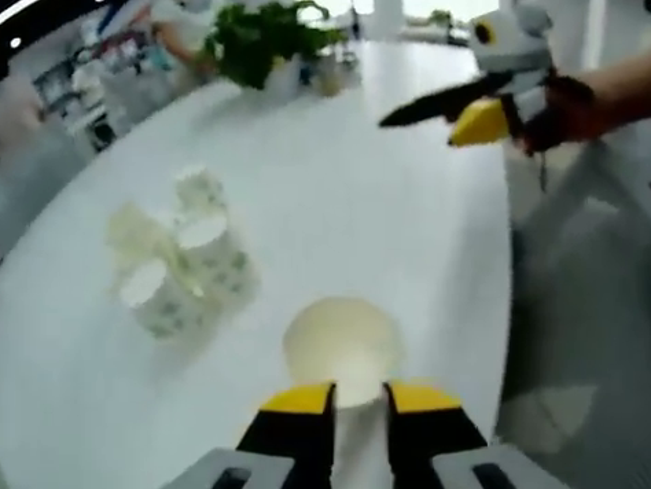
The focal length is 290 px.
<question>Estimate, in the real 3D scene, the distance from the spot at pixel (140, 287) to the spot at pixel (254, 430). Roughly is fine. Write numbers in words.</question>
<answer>Seven inches</answer>
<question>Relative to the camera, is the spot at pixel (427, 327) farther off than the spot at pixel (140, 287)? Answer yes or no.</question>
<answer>Yes</answer>
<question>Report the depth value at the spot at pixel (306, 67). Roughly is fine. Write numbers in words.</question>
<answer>Twenty-seven inches</answer>
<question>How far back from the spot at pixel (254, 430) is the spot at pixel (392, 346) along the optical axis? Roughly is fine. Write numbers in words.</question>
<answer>Three inches</answer>
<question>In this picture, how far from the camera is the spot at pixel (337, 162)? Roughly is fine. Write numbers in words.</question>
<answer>Eighteen inches</answer>
